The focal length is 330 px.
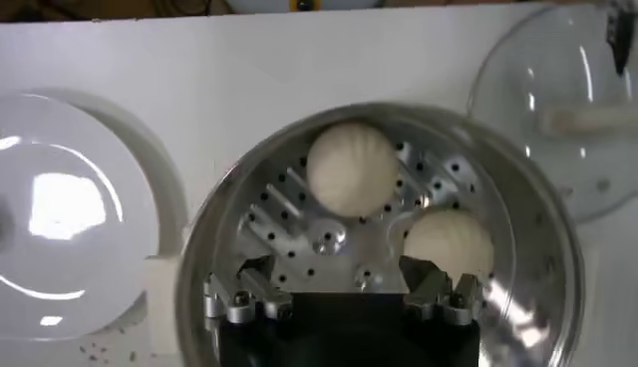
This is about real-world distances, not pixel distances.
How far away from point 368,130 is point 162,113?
0.293 meters

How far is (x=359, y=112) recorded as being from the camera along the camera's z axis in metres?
0.217

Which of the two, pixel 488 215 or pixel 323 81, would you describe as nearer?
pixel 488 215

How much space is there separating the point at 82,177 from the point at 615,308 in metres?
0.772

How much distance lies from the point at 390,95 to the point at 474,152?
0.187 m

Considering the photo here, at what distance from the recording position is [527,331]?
27.9 centimetres

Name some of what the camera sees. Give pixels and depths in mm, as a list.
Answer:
- plate (60, 213): 431 mm

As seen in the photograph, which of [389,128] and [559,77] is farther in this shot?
[559,77]

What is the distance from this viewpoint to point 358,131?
256 mm

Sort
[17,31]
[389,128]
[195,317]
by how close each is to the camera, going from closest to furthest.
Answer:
1. [195,317]
2. [389,128]
3. [17,31]

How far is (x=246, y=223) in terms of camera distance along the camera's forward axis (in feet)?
0.978

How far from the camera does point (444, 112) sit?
0.213 meters

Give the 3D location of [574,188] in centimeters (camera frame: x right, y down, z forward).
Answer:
(35.0, 0.2, 45.4)

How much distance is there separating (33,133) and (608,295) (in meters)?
0.819

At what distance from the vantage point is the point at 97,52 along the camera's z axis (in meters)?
0.406

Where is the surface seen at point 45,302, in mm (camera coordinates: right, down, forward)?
(-377, 157, 446)

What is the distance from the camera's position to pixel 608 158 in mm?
452

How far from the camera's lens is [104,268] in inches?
17.38
